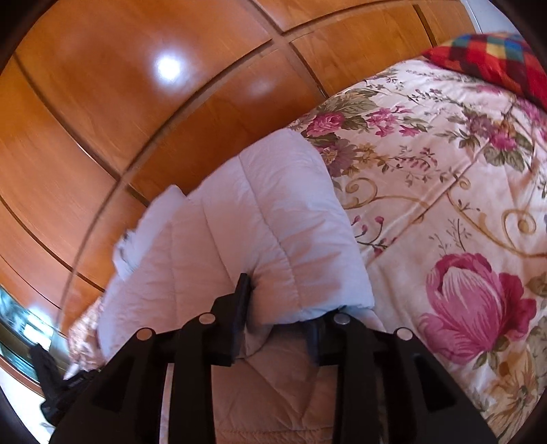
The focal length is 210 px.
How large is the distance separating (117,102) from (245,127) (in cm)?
24.0

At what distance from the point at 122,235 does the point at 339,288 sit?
487 millimetres

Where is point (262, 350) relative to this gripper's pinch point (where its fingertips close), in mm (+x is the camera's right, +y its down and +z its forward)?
(-6, 28, -29)

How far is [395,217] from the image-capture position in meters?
0.121

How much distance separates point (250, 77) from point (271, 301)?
13.19 inches

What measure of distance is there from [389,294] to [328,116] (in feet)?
0.776

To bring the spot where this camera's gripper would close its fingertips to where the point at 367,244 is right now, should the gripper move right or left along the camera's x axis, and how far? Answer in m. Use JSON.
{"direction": "right", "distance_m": 0.057}

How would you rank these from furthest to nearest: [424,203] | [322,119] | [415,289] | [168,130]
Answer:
[168,130] > [322,119] > [424,203] > [415,289]

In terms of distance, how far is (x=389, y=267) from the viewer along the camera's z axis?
10.2cm

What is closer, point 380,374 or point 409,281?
point 380,374

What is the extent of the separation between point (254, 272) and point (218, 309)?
0.030 m

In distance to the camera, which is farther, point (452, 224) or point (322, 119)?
point (322, 119)

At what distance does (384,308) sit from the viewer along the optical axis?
90 mm

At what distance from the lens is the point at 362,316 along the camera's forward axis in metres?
0.085

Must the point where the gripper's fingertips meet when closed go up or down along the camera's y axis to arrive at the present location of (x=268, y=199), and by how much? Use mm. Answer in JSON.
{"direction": "up", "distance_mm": 53}

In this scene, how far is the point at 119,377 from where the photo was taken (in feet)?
0.143

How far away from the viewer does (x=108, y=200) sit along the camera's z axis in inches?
13.51

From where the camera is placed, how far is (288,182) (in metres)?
0.121

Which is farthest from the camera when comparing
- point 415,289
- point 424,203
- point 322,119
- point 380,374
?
point 322,119

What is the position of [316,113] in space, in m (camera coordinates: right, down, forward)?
(0.063, -0.164, 0.265)

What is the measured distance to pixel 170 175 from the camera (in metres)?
0.352

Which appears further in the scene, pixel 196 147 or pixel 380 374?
pixel 196 147

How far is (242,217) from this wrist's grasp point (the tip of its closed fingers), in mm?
48

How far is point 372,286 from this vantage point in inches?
3.98

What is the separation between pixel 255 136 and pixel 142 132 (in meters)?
0.202

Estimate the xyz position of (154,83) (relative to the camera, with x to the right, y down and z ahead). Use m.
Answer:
(-0.190, -0.234, 0.243)

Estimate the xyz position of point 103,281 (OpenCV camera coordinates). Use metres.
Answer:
(-0.504, 0.158, 0.469)
